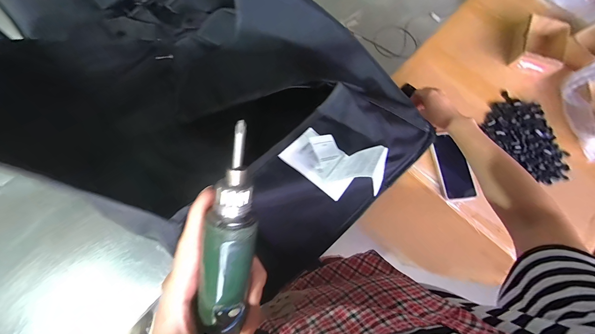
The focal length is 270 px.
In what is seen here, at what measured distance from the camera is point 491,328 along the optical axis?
0.748 ft

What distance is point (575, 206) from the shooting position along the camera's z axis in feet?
2.197

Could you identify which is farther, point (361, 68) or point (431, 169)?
point (431, 169)

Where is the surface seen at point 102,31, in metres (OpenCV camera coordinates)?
(-0.313, -0.218, 0.438)

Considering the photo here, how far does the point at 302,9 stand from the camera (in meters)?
0.400

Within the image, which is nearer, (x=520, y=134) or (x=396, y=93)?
(x=396, y=93)

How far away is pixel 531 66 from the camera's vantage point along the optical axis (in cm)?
72.3

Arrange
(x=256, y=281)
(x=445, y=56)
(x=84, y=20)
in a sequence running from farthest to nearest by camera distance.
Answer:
(x=445, y=56) → (x=84, y=20) → (x=256, y=281)

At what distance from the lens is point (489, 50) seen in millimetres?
751

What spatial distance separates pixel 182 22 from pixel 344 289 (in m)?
0.472

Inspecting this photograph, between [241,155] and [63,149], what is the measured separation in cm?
25.7

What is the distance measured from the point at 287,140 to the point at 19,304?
84.8cm

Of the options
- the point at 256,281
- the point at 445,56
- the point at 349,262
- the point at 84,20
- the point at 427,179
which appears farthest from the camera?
the point at 445,56

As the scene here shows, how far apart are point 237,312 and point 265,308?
0.136 metres

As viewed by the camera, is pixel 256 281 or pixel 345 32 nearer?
pixel 256 281

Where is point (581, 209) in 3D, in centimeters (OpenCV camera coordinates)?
(69.8, 10.5, 66.9)

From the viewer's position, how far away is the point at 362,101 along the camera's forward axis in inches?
13.08

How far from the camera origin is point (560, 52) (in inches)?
31.35

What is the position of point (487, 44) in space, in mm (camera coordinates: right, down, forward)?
(523, -338, 750)

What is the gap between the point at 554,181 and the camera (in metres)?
0.668

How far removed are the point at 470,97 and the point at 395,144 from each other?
0.536m

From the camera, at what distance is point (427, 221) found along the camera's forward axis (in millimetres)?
752

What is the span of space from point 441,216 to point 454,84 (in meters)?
0.347
